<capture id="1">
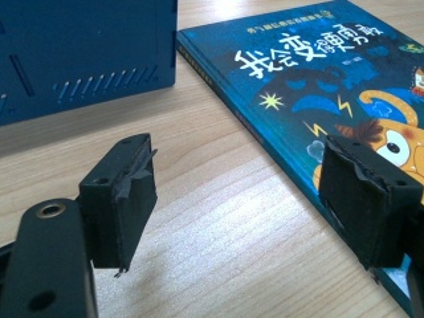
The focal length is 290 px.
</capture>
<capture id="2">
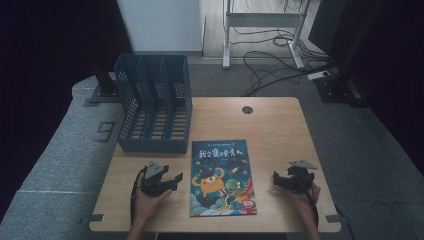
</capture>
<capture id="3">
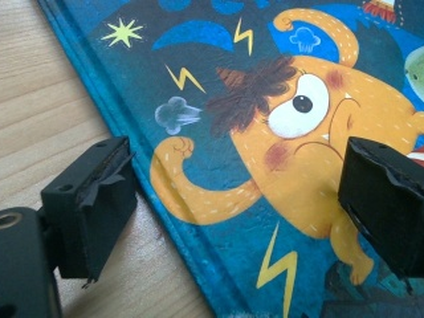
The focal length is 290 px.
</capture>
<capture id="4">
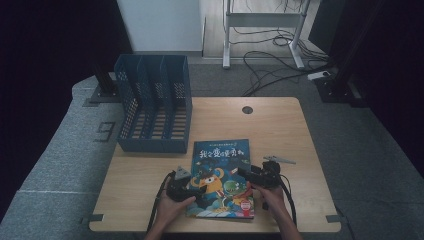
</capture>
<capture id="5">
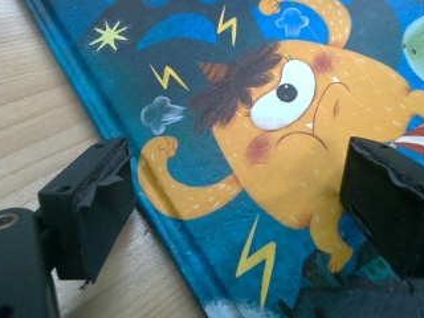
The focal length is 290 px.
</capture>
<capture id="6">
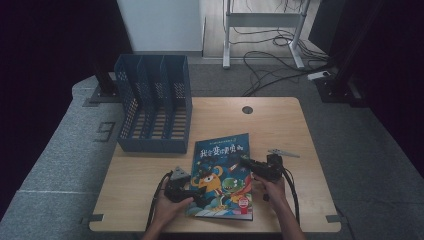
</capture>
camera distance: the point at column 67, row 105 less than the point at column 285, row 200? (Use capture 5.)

No.

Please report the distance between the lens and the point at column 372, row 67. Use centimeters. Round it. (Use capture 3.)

The point at column 372, row 67 sits about 13 cm away.

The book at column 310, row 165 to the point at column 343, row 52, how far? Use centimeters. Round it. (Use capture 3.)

Roughly 7 cm in a straight line.

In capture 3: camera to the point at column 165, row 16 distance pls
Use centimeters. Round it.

It's about 14 cm away.

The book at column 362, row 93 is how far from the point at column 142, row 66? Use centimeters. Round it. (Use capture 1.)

Roughly 16 cm in a straight line.

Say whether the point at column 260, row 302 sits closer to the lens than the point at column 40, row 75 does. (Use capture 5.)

Yes.

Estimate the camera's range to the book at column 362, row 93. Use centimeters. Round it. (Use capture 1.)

That's 21 cm.

